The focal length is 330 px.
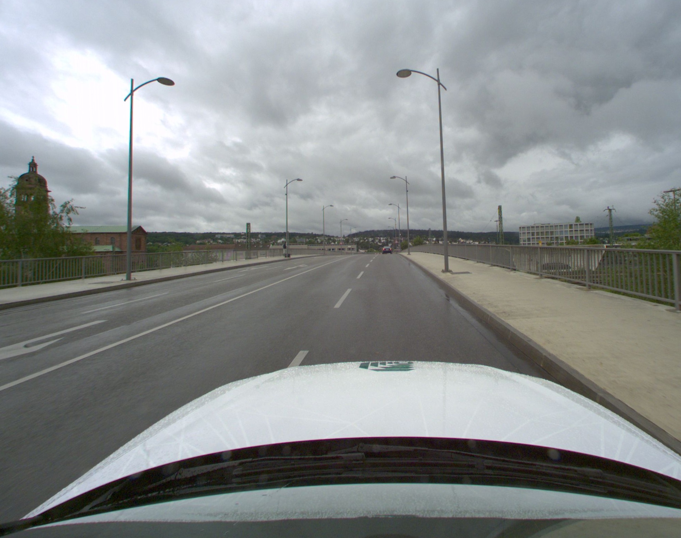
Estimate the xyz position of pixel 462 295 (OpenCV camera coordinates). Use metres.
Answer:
(2.87, 0.61, 7.48)

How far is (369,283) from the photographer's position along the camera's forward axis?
1023 centimetres

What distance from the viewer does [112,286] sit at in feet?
44.4

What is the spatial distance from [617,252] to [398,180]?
100 feet

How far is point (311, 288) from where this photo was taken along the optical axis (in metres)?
9.40

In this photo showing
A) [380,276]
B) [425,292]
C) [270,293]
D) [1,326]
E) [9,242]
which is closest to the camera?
[1,326]

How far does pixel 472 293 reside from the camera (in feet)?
22.6

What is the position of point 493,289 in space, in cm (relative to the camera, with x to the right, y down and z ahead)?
(333, 45, 684)

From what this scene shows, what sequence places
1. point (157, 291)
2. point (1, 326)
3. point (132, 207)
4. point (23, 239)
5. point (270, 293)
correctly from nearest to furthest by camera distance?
point (1, 326), point (270, 293), point (157, 291), point (132, 207), point (23, 239)

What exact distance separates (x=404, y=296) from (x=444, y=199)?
7.29m

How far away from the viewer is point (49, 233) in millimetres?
21435

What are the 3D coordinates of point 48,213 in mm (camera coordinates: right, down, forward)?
(-18067, -3553, 23031)

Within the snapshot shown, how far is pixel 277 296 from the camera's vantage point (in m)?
8.04

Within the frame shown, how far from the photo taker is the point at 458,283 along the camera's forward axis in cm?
832

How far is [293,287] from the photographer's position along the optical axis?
9854mm

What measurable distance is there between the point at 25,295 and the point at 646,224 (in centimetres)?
2069

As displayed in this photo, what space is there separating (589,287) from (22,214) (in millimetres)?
29168

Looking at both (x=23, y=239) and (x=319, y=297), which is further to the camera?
(x=23, y=239)

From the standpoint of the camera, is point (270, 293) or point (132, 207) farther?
point (132, 207)

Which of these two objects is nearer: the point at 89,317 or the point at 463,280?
the point at 89,317

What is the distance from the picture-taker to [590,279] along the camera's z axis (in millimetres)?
7263

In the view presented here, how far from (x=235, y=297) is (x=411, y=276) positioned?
6.35 meters

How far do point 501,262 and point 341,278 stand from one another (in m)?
6.78
